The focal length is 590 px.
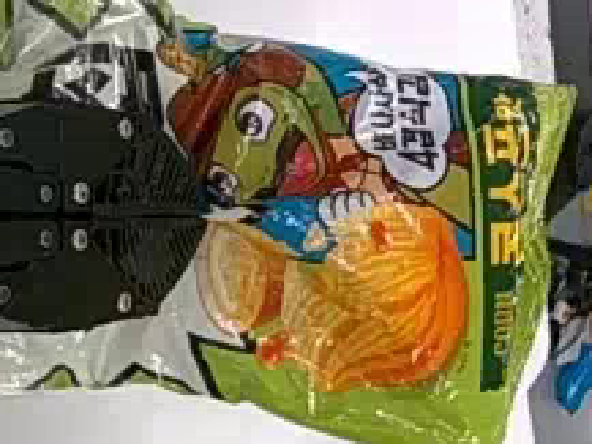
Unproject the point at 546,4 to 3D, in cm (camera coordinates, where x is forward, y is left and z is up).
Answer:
(201.4, -90.3, 79.0)

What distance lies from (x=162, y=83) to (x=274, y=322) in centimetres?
11.0

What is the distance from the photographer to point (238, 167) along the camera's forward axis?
23.8 centimetres

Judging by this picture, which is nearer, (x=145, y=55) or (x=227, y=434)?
(x=145, y=55)

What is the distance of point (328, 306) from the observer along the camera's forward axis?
0.23 metres

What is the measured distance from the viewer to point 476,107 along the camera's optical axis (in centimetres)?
21.7

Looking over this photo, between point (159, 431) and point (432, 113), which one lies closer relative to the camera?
point (432, 113)

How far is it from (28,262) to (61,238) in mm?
13

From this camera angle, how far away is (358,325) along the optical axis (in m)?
0.23

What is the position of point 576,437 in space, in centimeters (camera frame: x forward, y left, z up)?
(307.8, -154.6, -119.5)

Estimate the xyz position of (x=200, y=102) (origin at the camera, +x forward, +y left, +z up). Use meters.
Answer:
(0.251, 0.038, 0.050)

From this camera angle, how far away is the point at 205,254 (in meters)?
0.25

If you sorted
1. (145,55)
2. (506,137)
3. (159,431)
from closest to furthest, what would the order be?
(506,137), (145,55), (159,431)

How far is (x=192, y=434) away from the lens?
0.42 metres

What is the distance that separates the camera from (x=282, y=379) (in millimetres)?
245

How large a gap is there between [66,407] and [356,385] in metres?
0.20

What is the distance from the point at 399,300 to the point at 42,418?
24.0 centimetres

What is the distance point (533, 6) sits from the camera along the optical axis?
1.97 m

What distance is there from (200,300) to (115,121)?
0.08 m

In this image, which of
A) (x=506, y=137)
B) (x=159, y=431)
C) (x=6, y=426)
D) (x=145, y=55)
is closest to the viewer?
(x=506, y=137)

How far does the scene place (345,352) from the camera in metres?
0.23

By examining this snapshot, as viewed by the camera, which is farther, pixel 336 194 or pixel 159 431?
pixel 159 431
